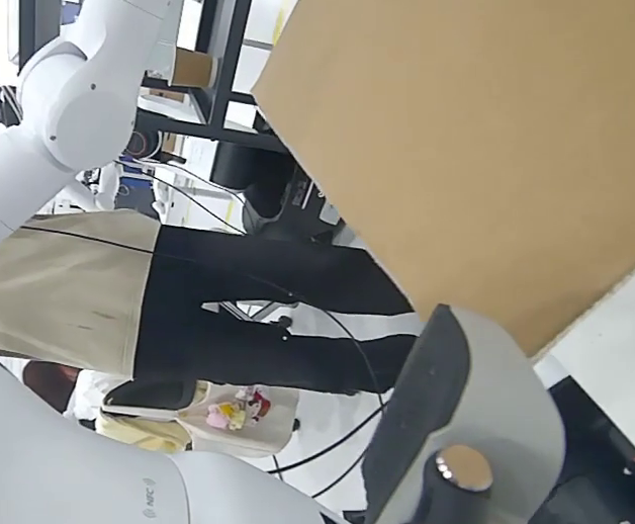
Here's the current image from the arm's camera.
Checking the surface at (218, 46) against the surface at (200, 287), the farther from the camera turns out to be the surface at (200, 287).
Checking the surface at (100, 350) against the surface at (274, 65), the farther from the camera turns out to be the surface at (100, 350).
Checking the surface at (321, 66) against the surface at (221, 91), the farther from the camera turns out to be the surface at (221, 91).
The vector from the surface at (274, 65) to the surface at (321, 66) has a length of 3 in.
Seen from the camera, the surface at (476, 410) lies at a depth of 3 in.
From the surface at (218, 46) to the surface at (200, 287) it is 18 in.
